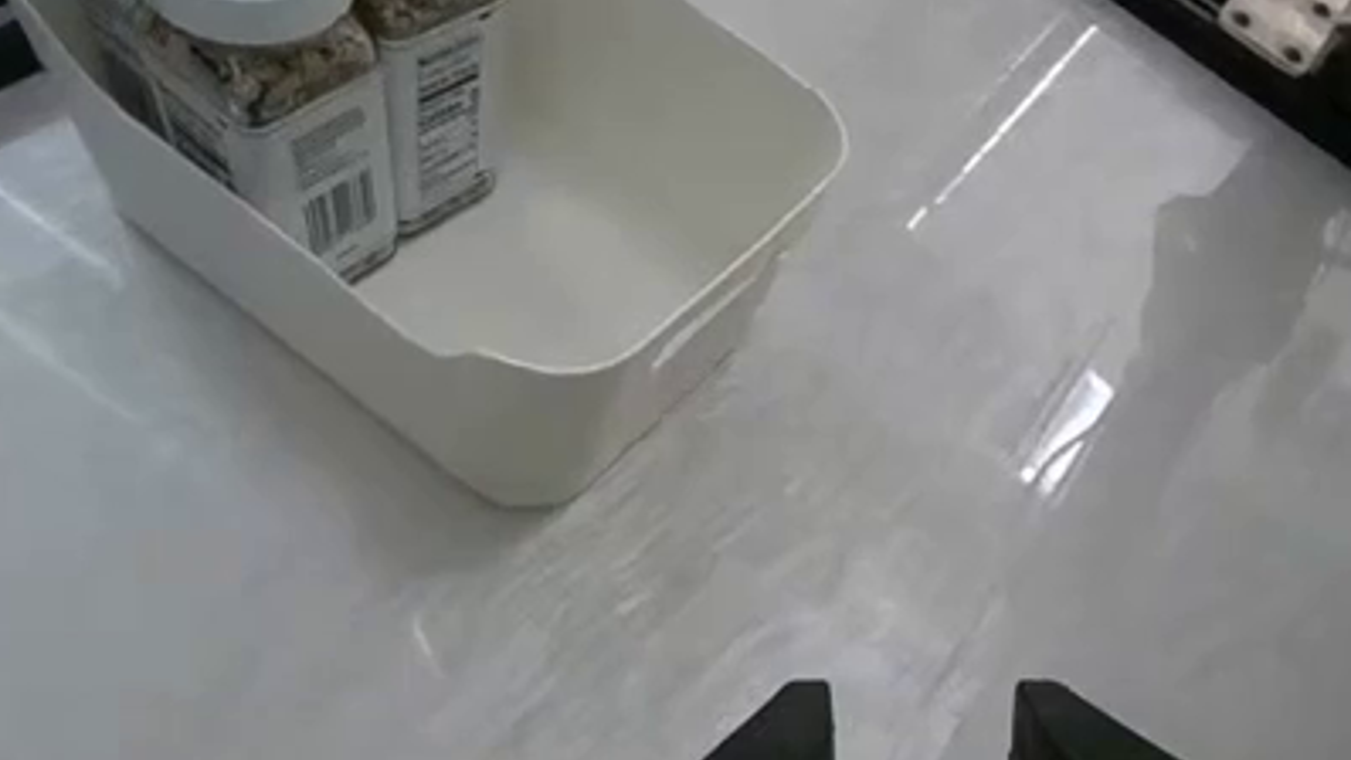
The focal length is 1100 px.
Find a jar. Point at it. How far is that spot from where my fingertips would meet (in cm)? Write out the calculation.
Where the fingertips would meet: pixel (934, 737), depth ~ 11.0 cm
Jar: pixel (263, 62), depth ~ 24.9 cm
Ahead = object depth - fingertip depth = 24.9 - 11.0 = 13.9 cm
Right of the fingertips ~ -14.0 cm
Down from the fingertips ~ -12.9 cm
Straight-line distance = sqrt(ahead**2 + right**2 + down**2) = sqrt(13.9**2 + (-14.0)**2 + (-12.9)**2) = 23.6 cm
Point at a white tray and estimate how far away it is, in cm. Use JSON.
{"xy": [548, 317], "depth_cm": 34.5}
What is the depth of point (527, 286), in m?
0.348
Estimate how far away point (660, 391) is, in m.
0.315
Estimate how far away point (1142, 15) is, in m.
0.530
